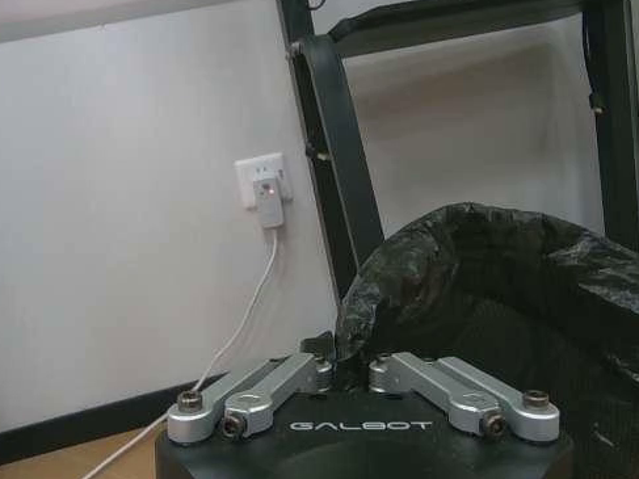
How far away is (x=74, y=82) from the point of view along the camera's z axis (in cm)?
81.6

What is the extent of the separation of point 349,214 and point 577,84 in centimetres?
62.1

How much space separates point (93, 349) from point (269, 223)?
382 millimetres

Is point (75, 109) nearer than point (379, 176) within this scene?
Yes

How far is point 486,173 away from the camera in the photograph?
975 millimetres

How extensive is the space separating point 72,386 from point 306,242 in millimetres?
485

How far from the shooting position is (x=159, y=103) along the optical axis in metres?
0.845

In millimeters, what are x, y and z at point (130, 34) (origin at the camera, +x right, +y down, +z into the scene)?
(-303, -328, 816)

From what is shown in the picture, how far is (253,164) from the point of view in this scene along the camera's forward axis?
88.6 centimetres

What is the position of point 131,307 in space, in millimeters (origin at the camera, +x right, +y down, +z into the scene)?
(-328, 119, 904)

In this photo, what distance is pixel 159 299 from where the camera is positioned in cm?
90.9

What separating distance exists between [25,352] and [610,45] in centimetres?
111.6

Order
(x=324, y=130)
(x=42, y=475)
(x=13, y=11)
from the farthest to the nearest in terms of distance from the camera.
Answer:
1. (x=42, y=475)
2. (x=13, y=11)
3. (x=324, y=130)

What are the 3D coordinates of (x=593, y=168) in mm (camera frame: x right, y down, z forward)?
(540, -140, 1011)

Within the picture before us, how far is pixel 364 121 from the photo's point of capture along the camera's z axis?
0.911 meters

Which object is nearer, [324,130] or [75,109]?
[324,130]

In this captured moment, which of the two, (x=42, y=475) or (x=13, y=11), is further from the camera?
(x=42, y=475)

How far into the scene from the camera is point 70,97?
2.687ft

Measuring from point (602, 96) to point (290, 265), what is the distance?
0.612 meters

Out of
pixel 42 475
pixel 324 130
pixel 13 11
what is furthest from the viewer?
pixel 42 475

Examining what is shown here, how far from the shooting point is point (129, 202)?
0.868 metres

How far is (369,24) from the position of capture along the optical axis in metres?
0.587

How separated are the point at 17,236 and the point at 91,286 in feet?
0.465
